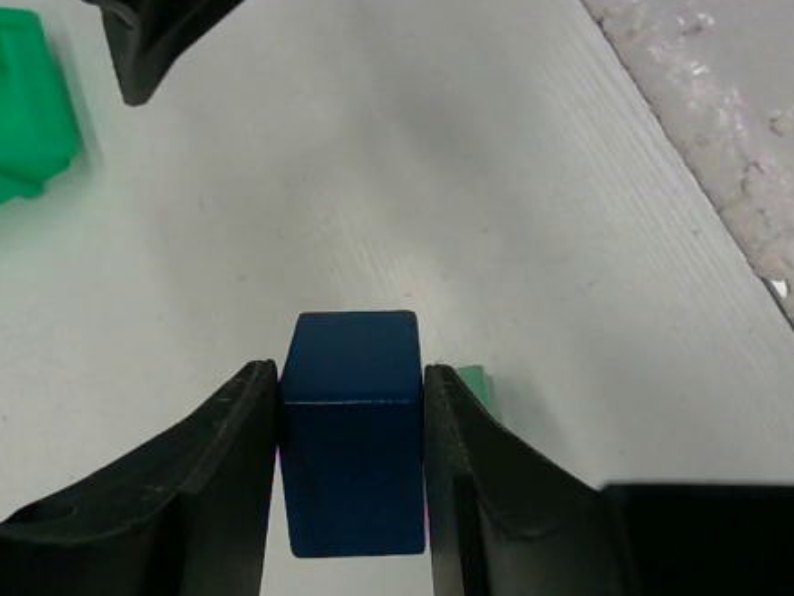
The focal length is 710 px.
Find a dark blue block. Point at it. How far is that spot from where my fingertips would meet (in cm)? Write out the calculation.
Where the fingertips would meet: at (343, 419), depth ~ 14.8 cm
Dark blue block: at (356, 433), depth ~ 14.4 cm
Forward = object depth - fingertip depth = 14.4 - 14.8 = -0.4 cm
Right of the fingertips ~ 0.3 cm
Down from the fingertips ~ 0.2 cm
Distance = sqrt(forward**2 + right**2 + down**2) = sqrt((-0.4)**2 + 0.3**2 + 0.2**2) = 0.5 cm
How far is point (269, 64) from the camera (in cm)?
47.7
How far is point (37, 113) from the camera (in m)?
0.479
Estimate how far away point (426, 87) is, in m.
0.440
